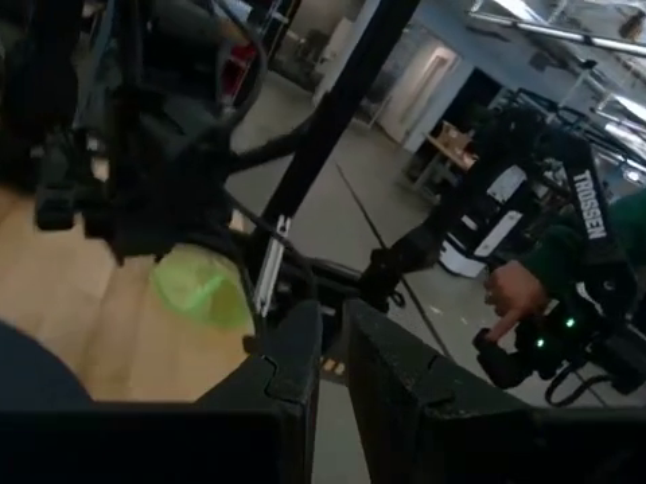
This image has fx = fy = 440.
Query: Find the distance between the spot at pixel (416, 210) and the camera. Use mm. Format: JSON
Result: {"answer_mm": 5309}
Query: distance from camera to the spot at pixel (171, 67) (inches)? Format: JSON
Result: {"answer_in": 13.3}
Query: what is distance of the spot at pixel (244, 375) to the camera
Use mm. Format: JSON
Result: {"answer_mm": 66}
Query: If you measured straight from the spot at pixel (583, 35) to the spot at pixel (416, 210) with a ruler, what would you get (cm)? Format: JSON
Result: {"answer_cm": 260.9}
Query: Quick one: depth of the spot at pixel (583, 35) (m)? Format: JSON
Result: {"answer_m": 4.971}
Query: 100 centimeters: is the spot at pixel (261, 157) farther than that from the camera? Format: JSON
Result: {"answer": false}
